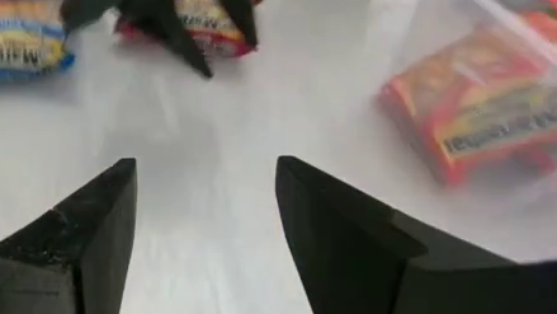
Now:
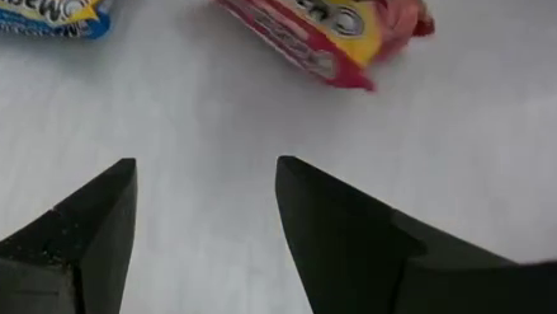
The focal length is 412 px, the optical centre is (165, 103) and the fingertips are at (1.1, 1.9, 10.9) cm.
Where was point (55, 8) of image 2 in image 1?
[33, 57]
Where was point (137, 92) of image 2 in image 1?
[103, 100]
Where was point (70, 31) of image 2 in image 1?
[47, 70]
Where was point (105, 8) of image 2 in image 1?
[68, 48]
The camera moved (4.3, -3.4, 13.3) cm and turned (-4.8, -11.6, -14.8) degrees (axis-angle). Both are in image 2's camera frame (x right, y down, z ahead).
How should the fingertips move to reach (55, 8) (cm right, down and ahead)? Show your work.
Match in image 1: (33, 57)
Lens distortion: small
With the camera's turn undone = (33, 57) rotated by (4.8, 11.6, 14.8) degrees = (138, 3)
Parallax in x = 138 − 55 = 83 px
Pixels from centre = 138 − 165 = -27 px
Depth = (focal length × move right − pixels from centre × move ahead) ÷ parallax = (412 × 4.3 − (-27) × 13.3) ÷ 83 = (1771.6 − (-359.1)) ÷ 83 = 2130.7 ÷ 83 = 25.7 cm
Right of the camera = (x − centre x) × depth ÷ focal length = (55 − 165) × 25.7 ÷ 412 = -6.9 cm
Down from the camera = (y − centre y) × depth ÷ focal length = (8 − 103) × 25.7 ÷ 412 = -5.9 cm
Offset = (right, down, depth) − fingertips = (-6.9, -5.9, 25.7) − (1.1, 1.9, 10.9) = (-8.0, -7.8, 14.8) cm
Between the fingers? no
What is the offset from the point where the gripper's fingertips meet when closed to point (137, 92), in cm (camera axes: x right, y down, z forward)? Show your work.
Match in image 1: (103, 100)
Lens distortion: small
With the camera's turn undone = (103, 100) rotated by (4.8, 11.6, 14.8) degrees = (193, 61)
Parallax in x = 193 − 137 = 56 px
Pixels from centre = 193 − 165 = 28 px
Depth = (focal length × move right − pixels from centre × move ahead) ÷ parallax = (412 × 4.3 − 28 × 13.3) ÷ 56 = (1771.6 − 372.4) ÷ 56 = 1399.2 ÷ 56 = 25.0 cm
Right of the camera = (x − centre x) × depth ÷ focal length = (137 − 165) × 25.0 ÷ 412 = -1.7 cm
Down from the camera = (y − centre y) × depth ÷ focal length = (92 − 103) × 25.0 ÷ 412 = -0.7 cm
Offset = (right, down, depth) − fingertips = (-1.7, -0.7, 25.0) − (1.1, 1.9, 10.9) = (-2.8, -2.6, 14.1) cm
Between the fingers? no
